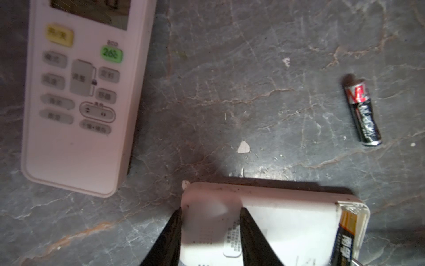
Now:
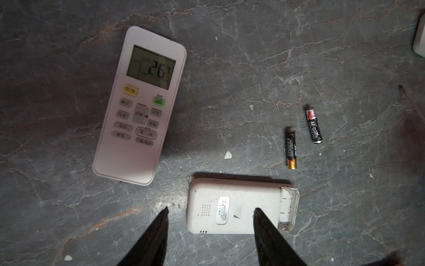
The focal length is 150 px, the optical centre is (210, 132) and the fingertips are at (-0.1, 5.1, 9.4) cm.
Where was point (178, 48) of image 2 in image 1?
out of view
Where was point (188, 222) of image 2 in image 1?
[180, 251]
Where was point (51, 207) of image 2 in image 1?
out of view
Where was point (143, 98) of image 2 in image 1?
[85, 49]
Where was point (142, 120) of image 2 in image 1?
[87, 90]
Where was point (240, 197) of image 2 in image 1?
[264, 216]
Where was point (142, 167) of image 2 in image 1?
[98, 168]
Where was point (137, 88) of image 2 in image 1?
[71, 31]
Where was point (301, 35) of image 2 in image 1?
out of view
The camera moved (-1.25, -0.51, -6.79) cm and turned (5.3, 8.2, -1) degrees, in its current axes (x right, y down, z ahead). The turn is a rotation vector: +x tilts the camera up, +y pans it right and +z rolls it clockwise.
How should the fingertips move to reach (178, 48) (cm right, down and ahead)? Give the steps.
In image 1: out of view, so can't triangulate
Depth by eye ≈ 13.9 cm
Right of the camera ≈ -3.0 cm
Down from the camera ≈ -7.2 cm
Offset = (right, down, depth) - fingertips = (-3.0, -7.2, 13.9) - (-0.1, 5.1, 9.4) = (-2.9, -12.3, 4.5) cm
Would the fingertips close on that exact spot? no
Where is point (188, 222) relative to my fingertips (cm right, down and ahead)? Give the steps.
In image 1: (180, 251)
Lens distortion: small
Corrected for the turn = (180, 251) rotated by (-5.3, -8.2, 1) degrees = (151, 281)
Shift in y = 281 - 222 = 59 px
Pixels from centre = 281 - 132 = 149 px
Depth = (focal length * move down - pixels from centre * move ahead) / shift = (150 * (-0.51) - 149 * (-6.79)) / 59 = (-76.5 - (-1011.71)) / 59 = 935.21 / 59 = 15.9 cm
Right of the camera ≈ -2.4 cm
Down from the camera ≈ 9.1 cm
Offset = (right, down, depth) - fingertips = (-2.4, 9.1, 15.9) - (-0.1, 5.1, 9.4) = (-2.3, 4.0, 6.5) cm
Would the fingertips close on that exact spot? no
